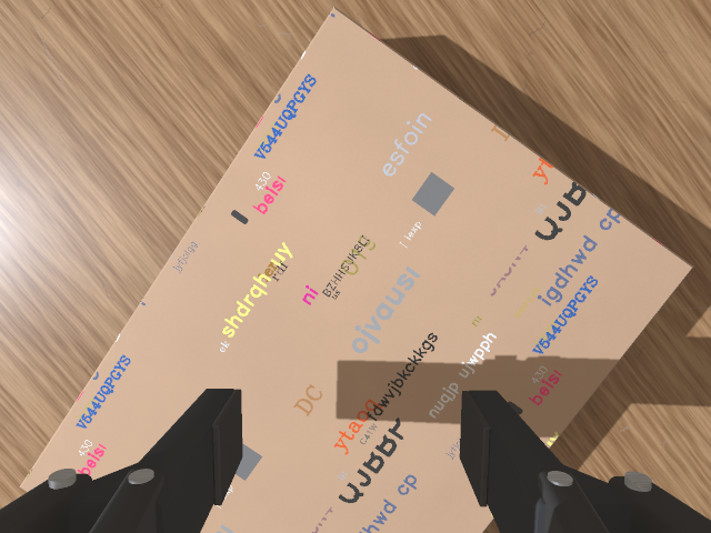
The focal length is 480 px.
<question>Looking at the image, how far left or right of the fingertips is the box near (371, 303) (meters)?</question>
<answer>Right by 0.007 metres</answer>
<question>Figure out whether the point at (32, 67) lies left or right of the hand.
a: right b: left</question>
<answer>b: left</answer>
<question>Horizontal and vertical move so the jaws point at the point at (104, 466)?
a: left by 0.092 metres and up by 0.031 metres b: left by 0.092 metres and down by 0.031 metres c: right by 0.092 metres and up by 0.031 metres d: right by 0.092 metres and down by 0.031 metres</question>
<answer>b: left by 0.092 metres and down by 0.031 metres</answer>
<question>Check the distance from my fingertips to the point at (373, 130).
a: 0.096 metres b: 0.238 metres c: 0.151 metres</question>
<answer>a: 0.096 metres</answer>
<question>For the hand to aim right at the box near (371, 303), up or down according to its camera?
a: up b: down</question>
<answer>a: up</answer>
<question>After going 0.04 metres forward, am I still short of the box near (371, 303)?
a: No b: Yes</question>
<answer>a: No</answer>
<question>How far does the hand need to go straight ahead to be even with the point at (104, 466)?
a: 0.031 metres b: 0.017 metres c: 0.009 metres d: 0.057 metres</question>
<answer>a: 0.031 metres</answer>
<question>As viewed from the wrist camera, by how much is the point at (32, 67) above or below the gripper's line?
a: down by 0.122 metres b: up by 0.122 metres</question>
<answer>b: up by 0.122 metres</answer>
